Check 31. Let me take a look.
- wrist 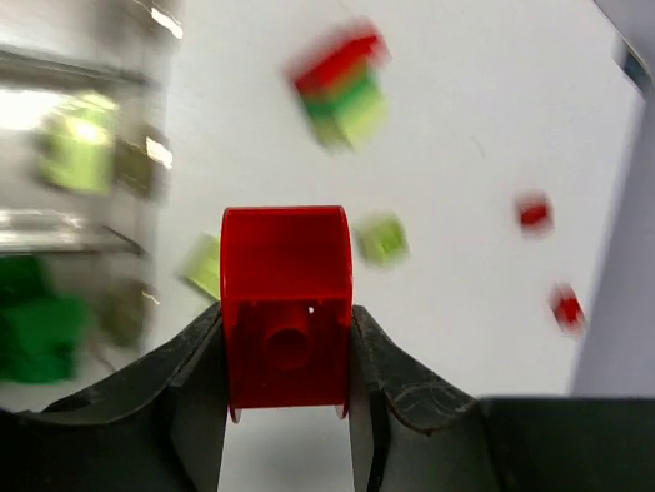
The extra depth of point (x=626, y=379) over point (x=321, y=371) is 0.643 metres.
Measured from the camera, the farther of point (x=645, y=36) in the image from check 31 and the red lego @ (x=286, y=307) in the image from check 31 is point (x=645, y=36) in the image from check 31.
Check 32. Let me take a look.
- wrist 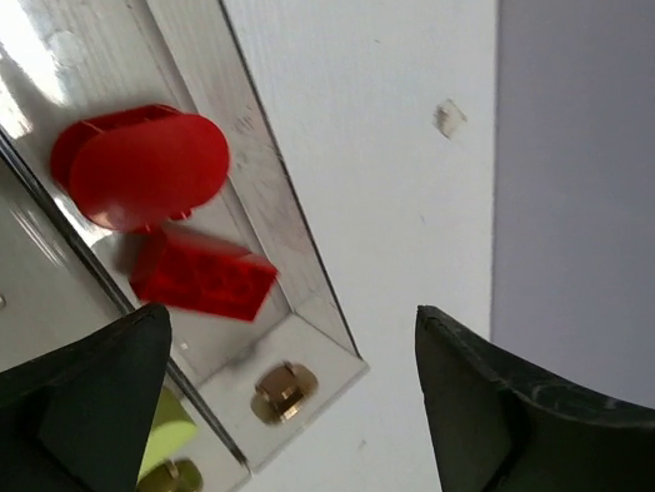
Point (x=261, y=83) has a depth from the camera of 0.239 metres.
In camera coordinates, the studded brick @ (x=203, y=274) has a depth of 0.219 metres.
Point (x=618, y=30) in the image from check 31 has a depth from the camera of 0.668 metres.
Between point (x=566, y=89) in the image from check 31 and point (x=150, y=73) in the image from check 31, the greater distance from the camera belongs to point (x=566, y=89) in the image from check 31.
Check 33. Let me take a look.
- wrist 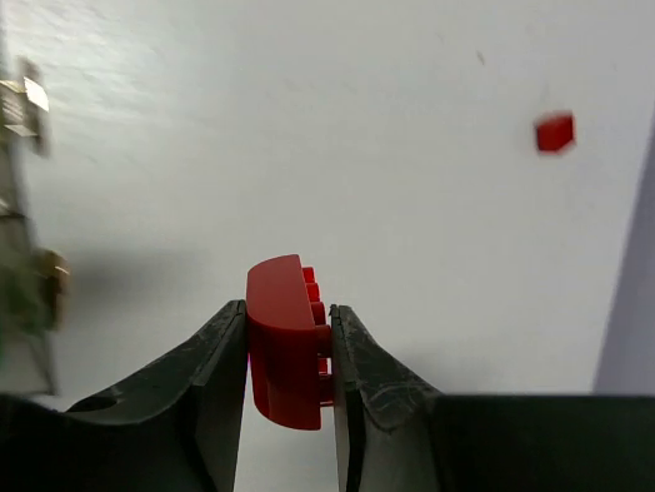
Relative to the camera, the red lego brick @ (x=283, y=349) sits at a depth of 0.134 metres.
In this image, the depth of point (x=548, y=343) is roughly 0.618 metres.
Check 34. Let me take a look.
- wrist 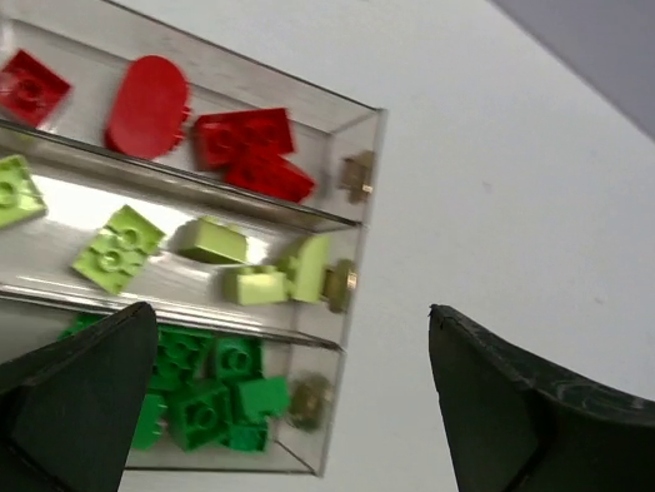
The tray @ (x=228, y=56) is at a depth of 0.287 metres.
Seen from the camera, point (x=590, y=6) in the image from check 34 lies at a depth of 0.452 metres.
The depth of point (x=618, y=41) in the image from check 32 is 0.288 metres.
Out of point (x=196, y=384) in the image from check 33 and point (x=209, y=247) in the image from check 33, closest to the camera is point (x=196, y=384) in the image from check 33.
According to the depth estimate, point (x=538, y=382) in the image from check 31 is 0.707 metres from the camera.
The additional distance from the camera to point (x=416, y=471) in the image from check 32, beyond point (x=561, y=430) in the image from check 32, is 0.425 metres.
